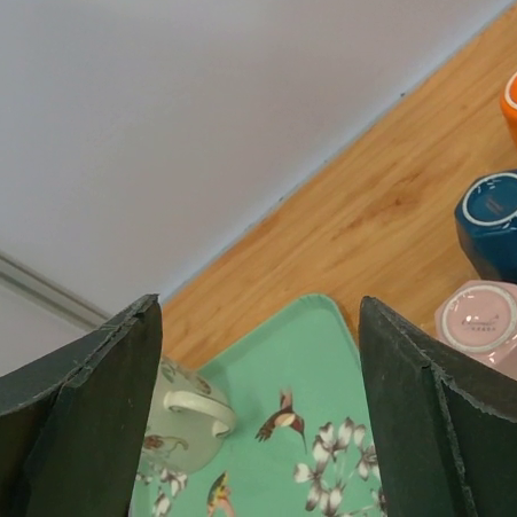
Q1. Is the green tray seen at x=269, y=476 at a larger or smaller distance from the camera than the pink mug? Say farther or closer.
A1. farther

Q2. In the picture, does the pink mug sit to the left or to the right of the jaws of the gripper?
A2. right

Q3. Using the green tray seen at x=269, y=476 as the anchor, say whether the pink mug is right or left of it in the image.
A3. right

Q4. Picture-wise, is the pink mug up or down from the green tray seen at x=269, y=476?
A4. up

